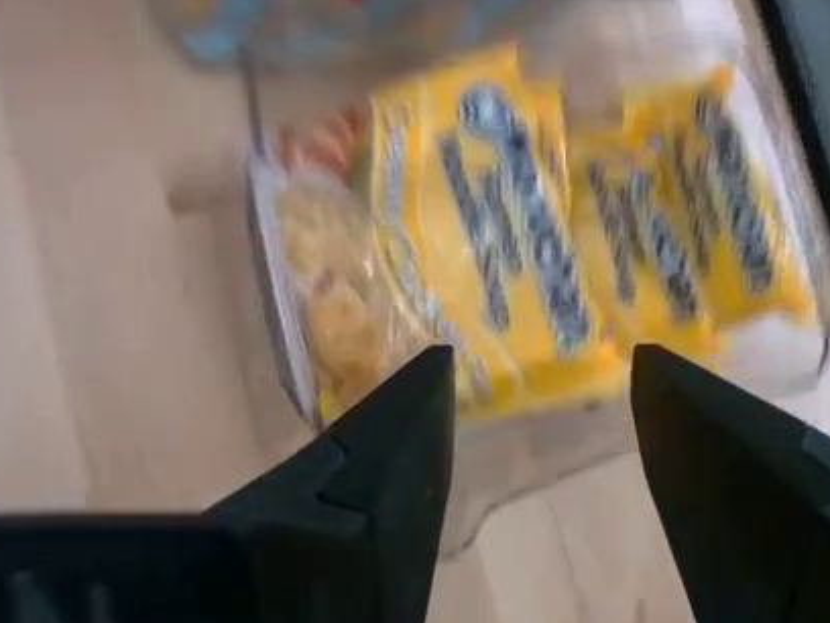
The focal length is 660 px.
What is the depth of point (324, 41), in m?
0.316
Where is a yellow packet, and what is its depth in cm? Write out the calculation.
Location: (751, 275)
Opposite edges: (690, 88), (765, 312)
Size in pixels = √((765 − 690)² + (312 − 88)²) = 236 px
Actual size ≈ 11.0 cm
Distance from the camera = focal length × actual size / size in pixels = 660 × 11.0 / 236 = 30.8 cm
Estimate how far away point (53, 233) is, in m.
0.241
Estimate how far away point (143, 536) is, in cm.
3.4
